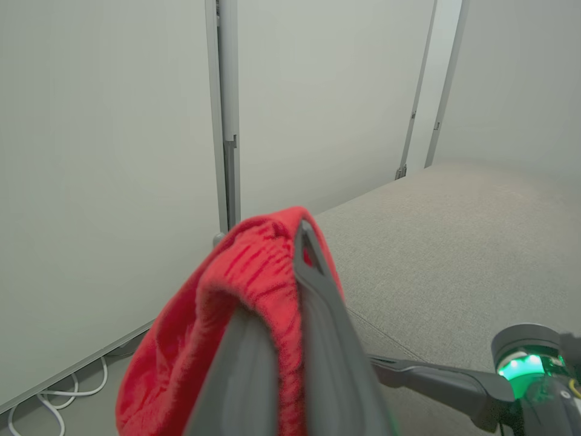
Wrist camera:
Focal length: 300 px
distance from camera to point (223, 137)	72 cm.
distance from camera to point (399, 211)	67 cm.
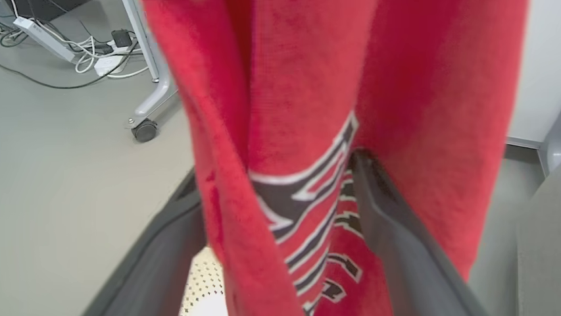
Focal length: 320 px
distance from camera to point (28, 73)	122 cm.
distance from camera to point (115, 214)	71 cm.
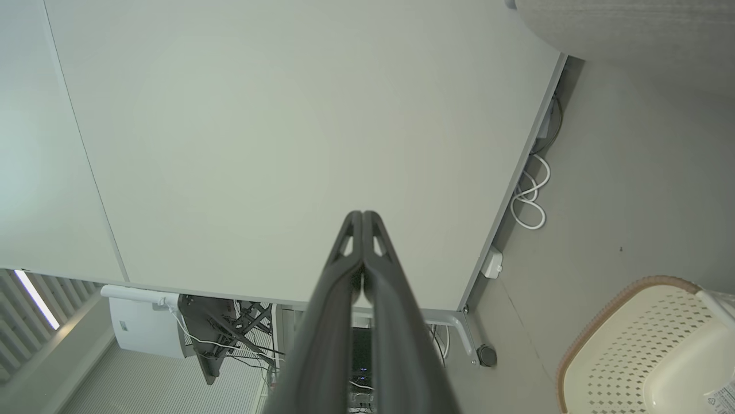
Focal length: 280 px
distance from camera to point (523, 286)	78 cm.
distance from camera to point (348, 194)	78 cm.
